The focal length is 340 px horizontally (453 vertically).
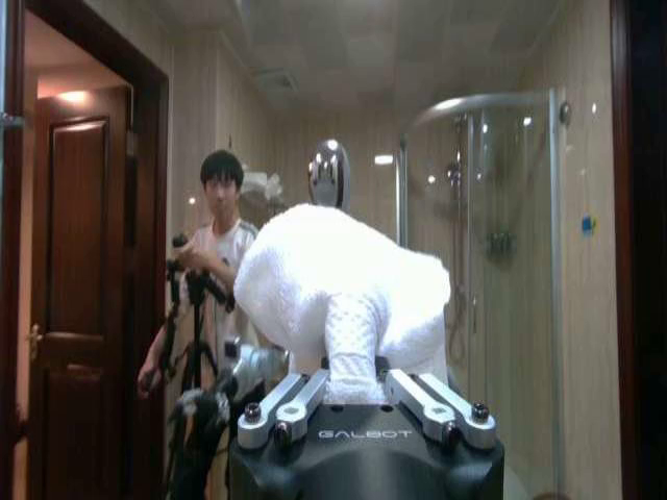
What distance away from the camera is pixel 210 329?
5.027 ft

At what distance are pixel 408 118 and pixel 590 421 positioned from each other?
188.0 cm

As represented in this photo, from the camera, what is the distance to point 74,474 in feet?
5.74

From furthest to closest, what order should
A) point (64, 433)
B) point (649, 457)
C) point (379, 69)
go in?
point (379, 69) > point (64, 433) > point (649, 457)

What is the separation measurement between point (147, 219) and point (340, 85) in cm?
145.0

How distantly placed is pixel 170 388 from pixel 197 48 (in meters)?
1.45

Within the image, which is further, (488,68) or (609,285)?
(488,68)

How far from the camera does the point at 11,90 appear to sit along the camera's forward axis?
1.14 m

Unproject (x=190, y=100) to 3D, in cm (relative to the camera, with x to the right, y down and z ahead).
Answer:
(-87.3, -64.7, 191.3)

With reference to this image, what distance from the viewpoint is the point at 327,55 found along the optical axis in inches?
84.63

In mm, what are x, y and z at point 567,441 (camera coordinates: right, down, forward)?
(1148, 731, 1715)

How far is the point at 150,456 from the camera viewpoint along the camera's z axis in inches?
67.23

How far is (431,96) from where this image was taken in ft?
8.55

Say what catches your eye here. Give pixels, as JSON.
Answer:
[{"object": "towel", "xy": [339, 297]}]

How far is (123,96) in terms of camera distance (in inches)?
71.49

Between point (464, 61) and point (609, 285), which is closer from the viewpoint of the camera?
point (609, 285)

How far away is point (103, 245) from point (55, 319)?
1.378 feet

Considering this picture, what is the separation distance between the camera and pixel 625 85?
133.6cm
